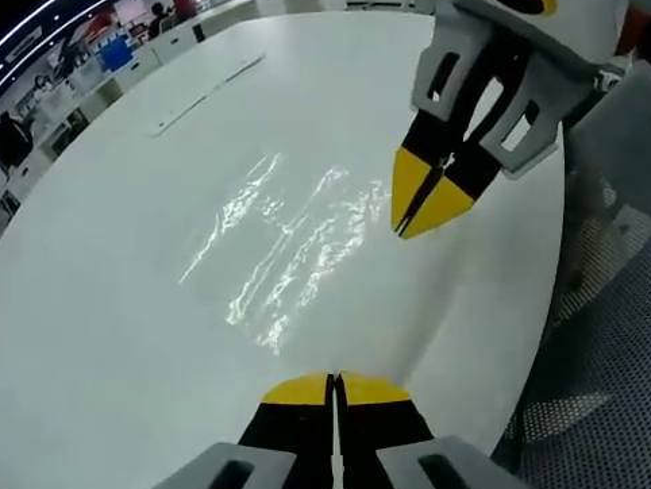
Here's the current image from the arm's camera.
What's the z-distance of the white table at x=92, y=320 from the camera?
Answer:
24.3 centimeters
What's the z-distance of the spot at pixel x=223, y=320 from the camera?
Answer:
21.5 centimeters
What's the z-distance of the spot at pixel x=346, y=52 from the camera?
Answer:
45.8 centimeters
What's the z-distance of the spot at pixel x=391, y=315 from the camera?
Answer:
19.3 centimeters
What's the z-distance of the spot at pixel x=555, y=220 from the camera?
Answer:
19.8 centimeters
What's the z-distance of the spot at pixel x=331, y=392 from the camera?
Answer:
9.6 centimeters
